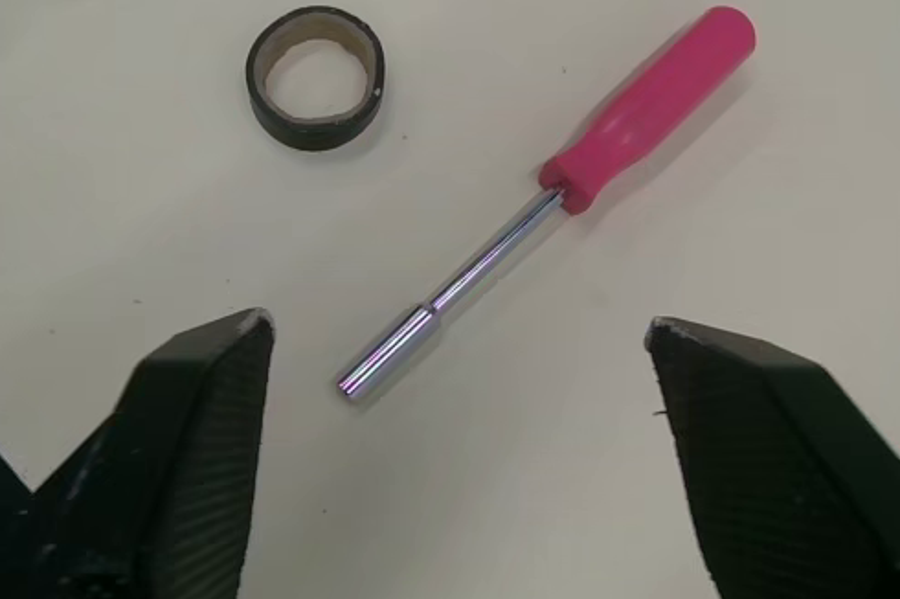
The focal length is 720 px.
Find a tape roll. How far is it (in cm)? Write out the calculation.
Position in the image: (313, 22)
Edges: (247, 79), (384, 79)
Span in pixels = 384 - 247 = 137 px
Physical span ≈ 4.0 cm
Depth = focal length × physical span / span in pixels = 720 × 4.0 / 137 = 21.0 cm
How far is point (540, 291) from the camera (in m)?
0.217
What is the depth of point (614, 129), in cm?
21.9
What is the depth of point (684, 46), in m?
0.226
